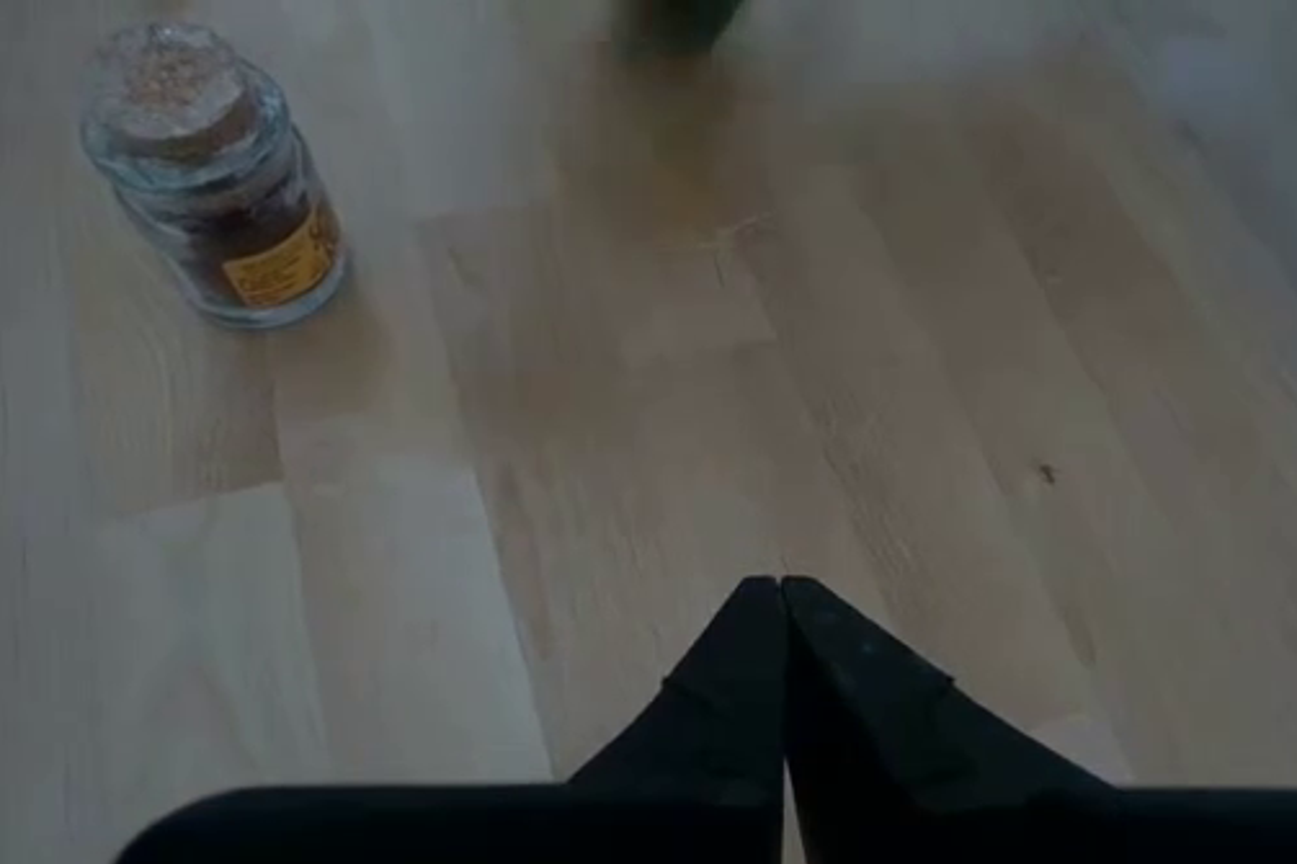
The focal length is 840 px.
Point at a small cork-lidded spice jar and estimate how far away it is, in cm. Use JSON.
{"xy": [197, 150], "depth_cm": 16.3}
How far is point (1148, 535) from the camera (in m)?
0.22
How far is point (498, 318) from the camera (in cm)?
22.1
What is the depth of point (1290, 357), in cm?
25.5
